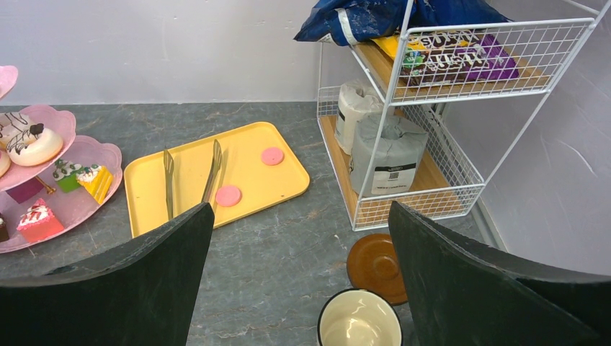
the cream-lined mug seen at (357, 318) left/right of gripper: right
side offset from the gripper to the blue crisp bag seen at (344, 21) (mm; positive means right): +55
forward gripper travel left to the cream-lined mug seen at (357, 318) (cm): 2.3
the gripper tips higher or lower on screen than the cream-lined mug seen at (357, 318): higher
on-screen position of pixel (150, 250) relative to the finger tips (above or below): below
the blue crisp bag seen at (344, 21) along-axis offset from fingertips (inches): 12.3
